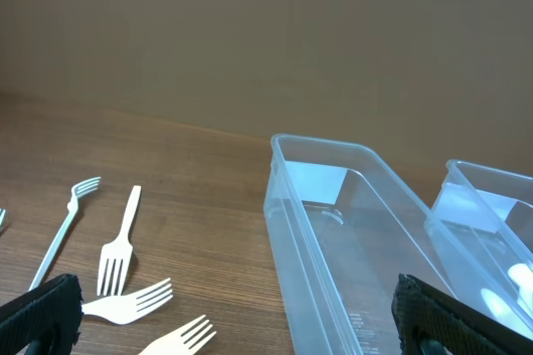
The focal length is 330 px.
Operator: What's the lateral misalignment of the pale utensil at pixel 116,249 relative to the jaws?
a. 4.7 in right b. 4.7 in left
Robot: b. 4.7 in left
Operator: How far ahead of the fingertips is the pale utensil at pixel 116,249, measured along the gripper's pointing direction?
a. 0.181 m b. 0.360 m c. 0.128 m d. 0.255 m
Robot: a. 0.181 m
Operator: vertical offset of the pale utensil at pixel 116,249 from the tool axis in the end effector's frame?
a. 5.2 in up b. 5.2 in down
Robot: b. 5.2 in down
